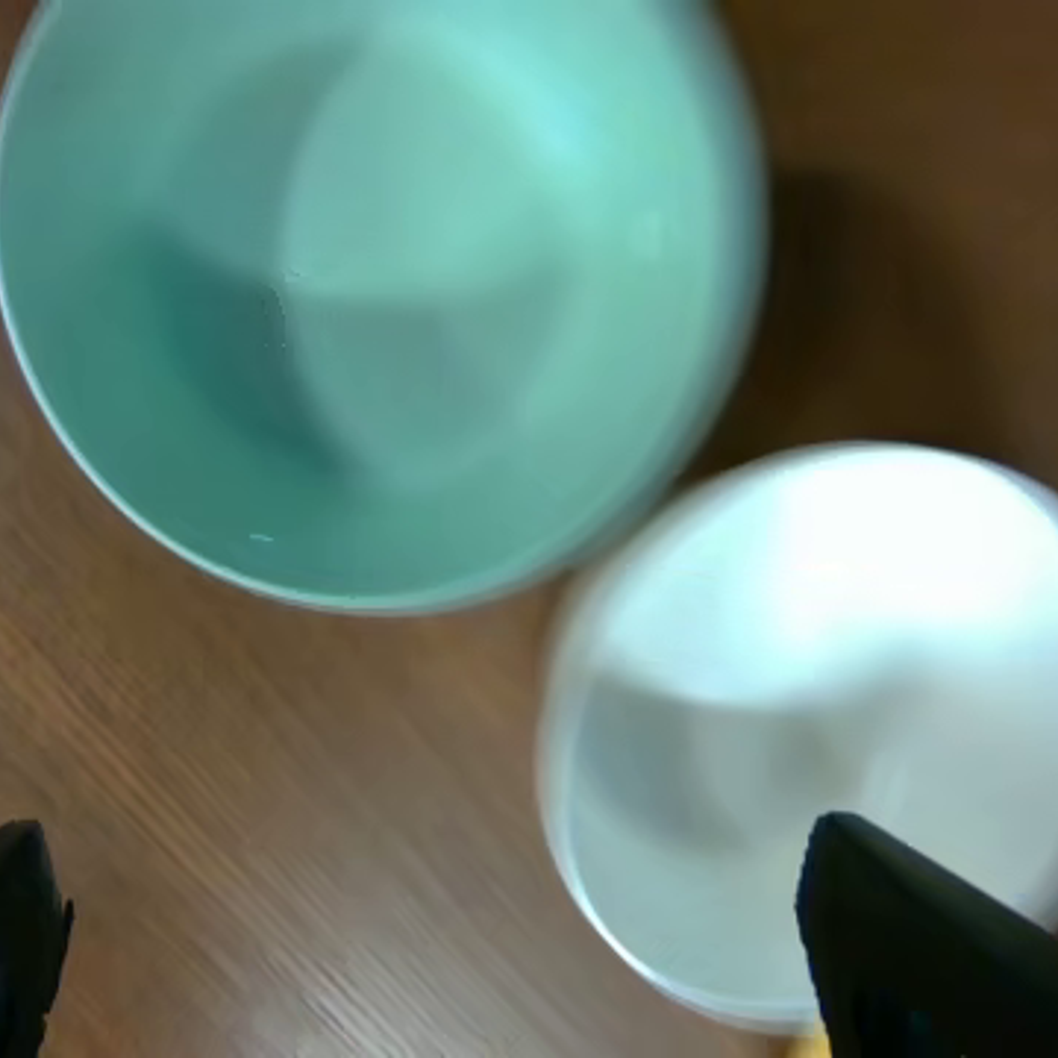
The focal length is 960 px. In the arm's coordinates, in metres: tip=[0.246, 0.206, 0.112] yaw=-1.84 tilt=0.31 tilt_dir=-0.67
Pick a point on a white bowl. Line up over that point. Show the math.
White bowl: at (853, 645)
Going straight down, the gripper lands at: (370, 586)
Error right in the image ≈ 0.112 m
Error up in the image ≈ -0.015 m
Image right, in the arm's axes = (cos(yaw), sin(yaw)) = (cos(-1.84), sin(-1.84)) = (-0.266, -0.964)
Image up, in the arm's axes = (-sin(yaw), cos(yaw)) = (0.964, -0.266)
Move = error right × image right + error up × image up = 0.112 × (-0.266, -0.964) + (-0.015) × (0.964, -0.266) = (-0.044, -0.104) m
Target = tip + move = (0.246, 0.206) + (-0.044, -0.104) = (0.202, 0.102) m
Distance to move = √((-0.044)² + (-0.104)²) = 0.113 m
Lined up before the move (within 0.02 m)? 0.113 ≥ 0.02, so no
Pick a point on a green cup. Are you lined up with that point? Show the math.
Green cup: at (374, 218)
Going straight down, the gripper lands at: (370, 586)
Error right in the image ≈ 0.001 m
Error up in the image ≈ 0.079 m
Image right, in the arm's axes = (cos(yaw), sin(yaw)) = (cos(-1.84), sin(-1.84)) = (-0.266, -0.964)
Image up, in the arm's axes = (-sin(yaw), cos(yaw)) = (0.964, -0.266)
Move = error right × image right + error up × image up = 0.001 × (-0.266, -0.964) + 0.079 × (0.964, -0.266) = (0.076, -0.022) m
Target = tip + move = (0.246, 0.206) + (0.076, -0.022) = (0.322, 0.184) m
Distance to move = √(0.076² + (-0.022)²) = 0.079 m
Lined up (within 0.02 m)? 0.079 ≥ 0.02, so no
